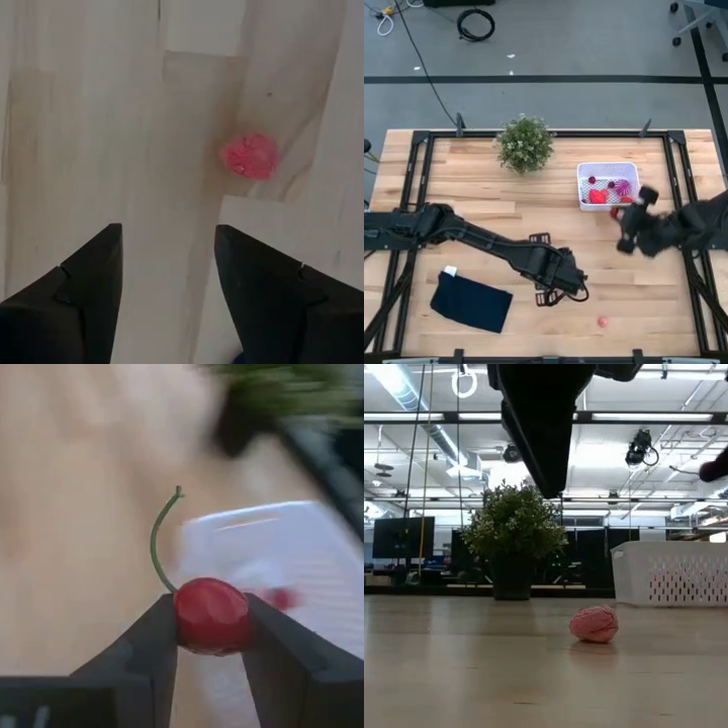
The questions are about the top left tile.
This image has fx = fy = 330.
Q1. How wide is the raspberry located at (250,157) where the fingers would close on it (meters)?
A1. Best guess: 0.030 meters.

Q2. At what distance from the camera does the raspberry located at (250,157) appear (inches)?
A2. 7.0 inches from the camera.

